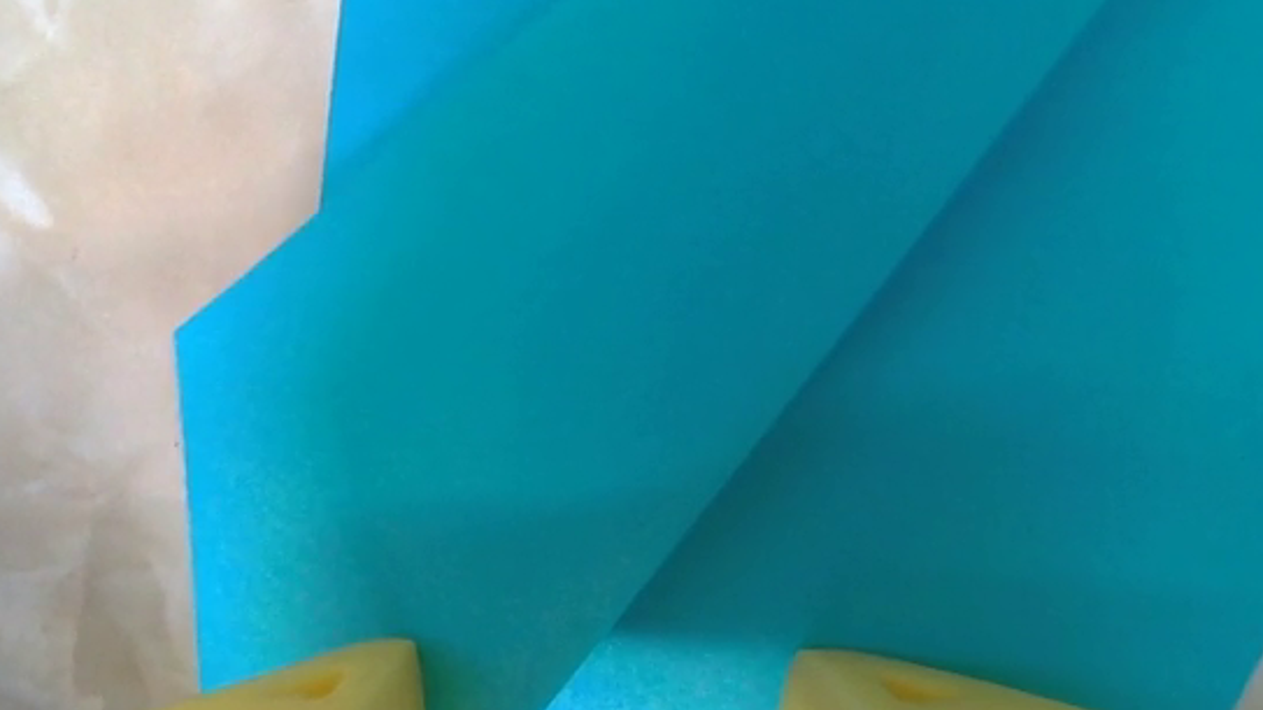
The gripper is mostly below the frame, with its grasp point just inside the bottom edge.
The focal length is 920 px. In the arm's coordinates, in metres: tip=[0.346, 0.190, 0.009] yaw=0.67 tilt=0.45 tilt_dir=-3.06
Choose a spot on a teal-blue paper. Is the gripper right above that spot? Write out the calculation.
Teal-blue paper: at (1064, 471)
Spot straight below the gripper: (618, 681)
Offset right in the picture ~ 0.038 m
Offset up in the picture ~ 0.027 m
Picture right, in the arm's axes = (cos(yaw), sin(yaw)) = (cos(0.67), sin(0.67)) = (0.784, 0.621)
Picture up, in the arm's axes = (-sin(yaw), cos(yaw)) = (-0.621, 0.784)
Move = offset right * picture right + offset up * picture up = 0.038 * (0.784, 0.621) + 0.027 * (-0.621, 0.784) = (0.013, 0.045) m
Target = tip + move = (0.346, 0.190) + (0.013, 0.045) = (0.359, 0.235) m
Distance to move = sqrt(0.013**2 + 0.045**2) = 0.047 m
Lined up (within 0.02 m)? 0.047 >= 0.02, so no
